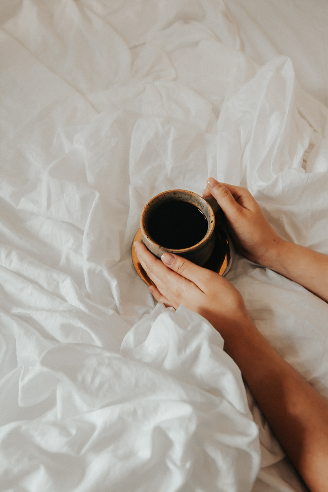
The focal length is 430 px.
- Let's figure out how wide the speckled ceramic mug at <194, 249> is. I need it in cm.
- 8.4 cm
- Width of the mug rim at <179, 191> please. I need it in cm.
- 8.4 cm
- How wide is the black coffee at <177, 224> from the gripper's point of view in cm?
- 7.0 cm
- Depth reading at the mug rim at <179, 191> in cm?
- 50.7 cm
